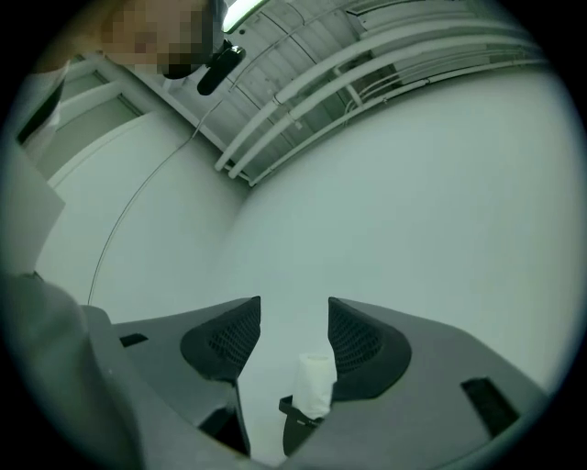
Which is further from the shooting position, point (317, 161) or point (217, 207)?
point (217, 207)

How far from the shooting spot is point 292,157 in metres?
1.250

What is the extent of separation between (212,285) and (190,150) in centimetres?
138.7

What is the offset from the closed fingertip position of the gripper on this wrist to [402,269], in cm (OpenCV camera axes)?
(23.5, 2.3, 13.9)

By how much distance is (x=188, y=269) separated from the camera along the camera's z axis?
0.862 metres

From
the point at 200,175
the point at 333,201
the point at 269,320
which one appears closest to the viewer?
the point at 269,320

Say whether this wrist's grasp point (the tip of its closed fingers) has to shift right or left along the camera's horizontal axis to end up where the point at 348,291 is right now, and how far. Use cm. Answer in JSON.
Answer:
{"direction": "right", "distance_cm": 13.3}

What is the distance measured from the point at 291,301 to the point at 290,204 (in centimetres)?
50.5

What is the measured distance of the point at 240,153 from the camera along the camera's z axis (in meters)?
1.405

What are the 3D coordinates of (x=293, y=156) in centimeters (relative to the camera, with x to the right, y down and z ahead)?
(-1.1, -73.7, 123.3)

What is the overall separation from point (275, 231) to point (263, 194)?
2.120ft

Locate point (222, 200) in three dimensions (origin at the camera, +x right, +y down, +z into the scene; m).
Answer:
(-0.737, -0.337, 1.315)

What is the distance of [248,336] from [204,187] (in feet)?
4.861

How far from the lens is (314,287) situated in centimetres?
36.3

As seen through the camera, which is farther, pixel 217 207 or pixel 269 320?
pixel 217 207

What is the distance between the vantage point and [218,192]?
1306mm

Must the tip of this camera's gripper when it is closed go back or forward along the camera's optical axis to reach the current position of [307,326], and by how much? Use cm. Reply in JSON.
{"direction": "forward", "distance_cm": 20.0}

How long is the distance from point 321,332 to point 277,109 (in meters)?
1.686

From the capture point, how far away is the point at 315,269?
1.305 feet

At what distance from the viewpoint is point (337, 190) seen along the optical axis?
0.547m

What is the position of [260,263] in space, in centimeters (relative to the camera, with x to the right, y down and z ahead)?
(-15.2, 13.6, 59.8)

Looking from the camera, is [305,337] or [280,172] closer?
[305,337]

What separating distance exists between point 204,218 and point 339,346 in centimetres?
132.8

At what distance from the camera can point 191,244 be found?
0.939 metres

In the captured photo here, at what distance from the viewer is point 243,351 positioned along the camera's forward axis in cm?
7.0

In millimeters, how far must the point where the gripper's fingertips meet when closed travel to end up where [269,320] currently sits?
363

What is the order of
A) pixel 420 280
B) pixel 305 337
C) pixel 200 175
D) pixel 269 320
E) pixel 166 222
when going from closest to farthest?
pixel 420 280
pixel 305 337
pixel 269 320
pixel 166 222
pixel 200 175
